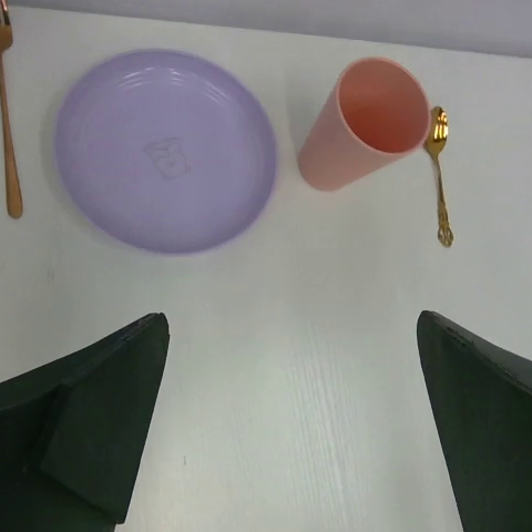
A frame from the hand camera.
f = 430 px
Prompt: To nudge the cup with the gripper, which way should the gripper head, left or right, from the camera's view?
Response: right

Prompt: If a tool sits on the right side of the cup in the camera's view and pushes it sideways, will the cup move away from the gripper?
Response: no

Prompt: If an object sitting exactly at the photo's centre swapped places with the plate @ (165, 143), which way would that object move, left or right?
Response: left

